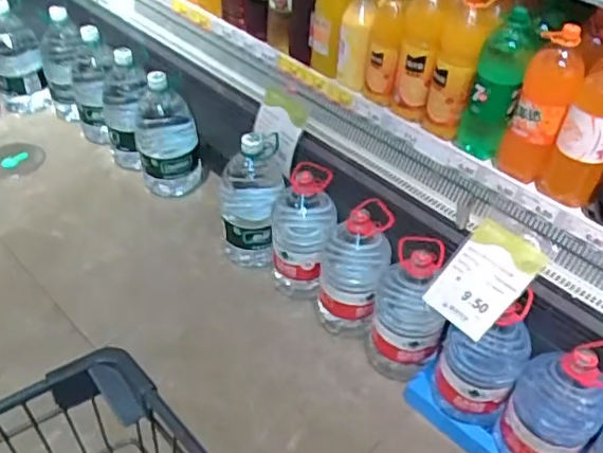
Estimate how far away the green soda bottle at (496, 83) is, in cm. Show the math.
Endpoints: (524, 6), (470, 154)
Real size ≈ 32.7 cm
Size in the image = √((524 - 470)² + (154 - 6)²) = 158 px
Focal length ≈ 620 px
Depth = focal length × real size / size in the image = 620 × 32.7 / 158 = 128.3 cm
